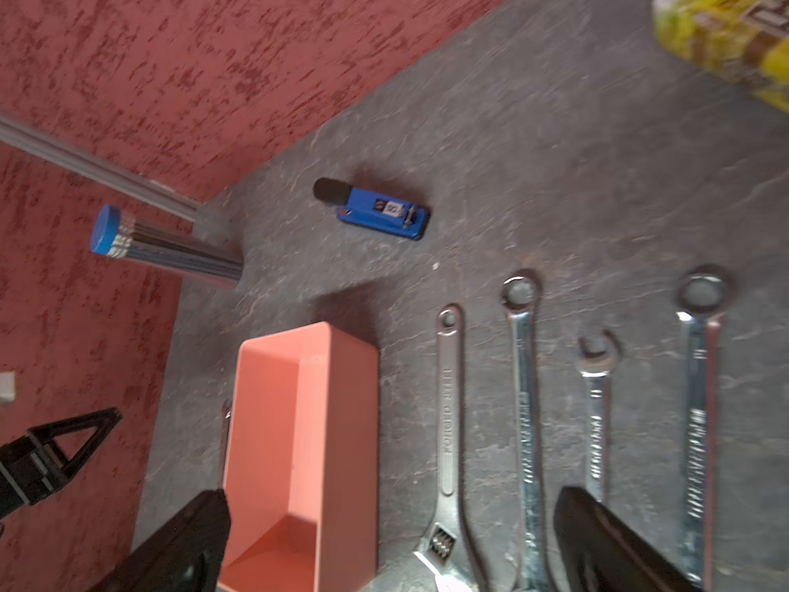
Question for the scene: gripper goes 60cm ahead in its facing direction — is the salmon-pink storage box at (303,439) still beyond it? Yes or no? no
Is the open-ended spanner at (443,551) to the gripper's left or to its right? Going by the photo, right.
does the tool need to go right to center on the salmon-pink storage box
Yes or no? no
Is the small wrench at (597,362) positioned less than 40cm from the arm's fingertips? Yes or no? yes
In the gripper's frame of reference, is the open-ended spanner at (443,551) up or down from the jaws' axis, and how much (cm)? 21.3cm down in the wrist view.
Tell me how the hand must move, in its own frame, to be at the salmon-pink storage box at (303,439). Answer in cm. It's 10.6cm left, 24.5cm down and 26.7cm forward in the gripper's frame.
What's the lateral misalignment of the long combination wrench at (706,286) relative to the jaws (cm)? For the long combination wrench at (706,286): 21.5cm right.
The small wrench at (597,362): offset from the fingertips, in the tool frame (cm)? Measured from the fingertips in gripper coordinates, the small wrench at (597,362) lies 15.9cm right, 6.5cm down and 16.2cm forward.
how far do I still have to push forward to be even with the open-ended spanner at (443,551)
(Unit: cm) The open-ended spanner at (443,551) is 12.0cm ahead.
